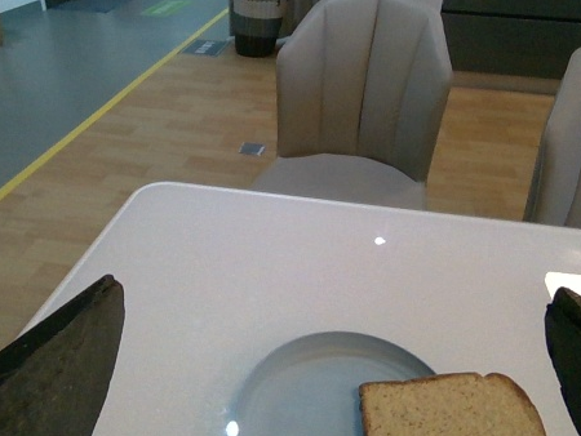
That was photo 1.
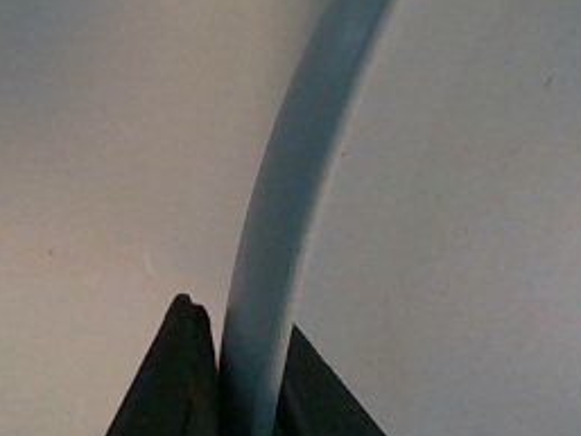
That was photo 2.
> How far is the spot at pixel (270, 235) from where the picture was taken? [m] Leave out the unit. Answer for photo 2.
0.088
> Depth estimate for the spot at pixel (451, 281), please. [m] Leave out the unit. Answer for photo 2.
0.135
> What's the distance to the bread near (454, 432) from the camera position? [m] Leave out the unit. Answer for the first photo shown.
0.431
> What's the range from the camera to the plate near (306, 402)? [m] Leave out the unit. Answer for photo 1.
0.492
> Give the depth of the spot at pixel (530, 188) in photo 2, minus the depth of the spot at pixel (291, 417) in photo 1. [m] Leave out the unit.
-0.338
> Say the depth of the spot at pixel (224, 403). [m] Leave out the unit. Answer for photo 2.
0.085
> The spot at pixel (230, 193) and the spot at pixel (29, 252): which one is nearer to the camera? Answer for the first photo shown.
spot at pixel (230, 193)
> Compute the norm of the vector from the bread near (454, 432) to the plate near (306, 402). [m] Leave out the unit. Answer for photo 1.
0.133
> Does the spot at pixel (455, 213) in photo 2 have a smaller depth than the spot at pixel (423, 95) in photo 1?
Yes
